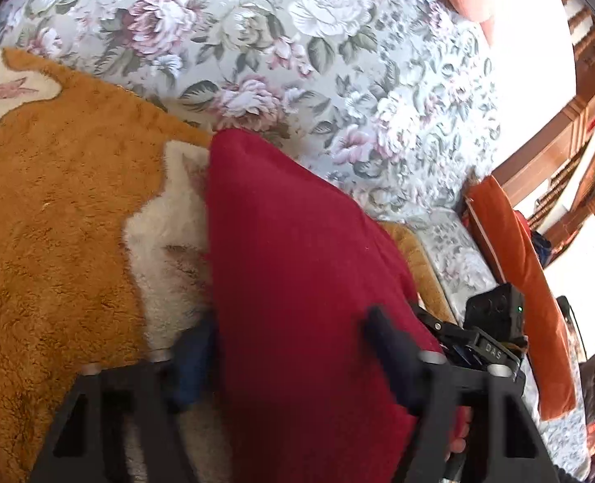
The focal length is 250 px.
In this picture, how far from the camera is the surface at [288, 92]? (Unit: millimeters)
268 mm
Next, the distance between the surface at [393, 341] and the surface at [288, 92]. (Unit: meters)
0.287 m
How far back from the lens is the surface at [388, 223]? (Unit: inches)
18.3 in
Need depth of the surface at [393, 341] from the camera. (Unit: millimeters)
90 mm
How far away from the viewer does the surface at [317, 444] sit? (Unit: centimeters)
7.7 cm
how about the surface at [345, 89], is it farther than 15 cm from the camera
Yes
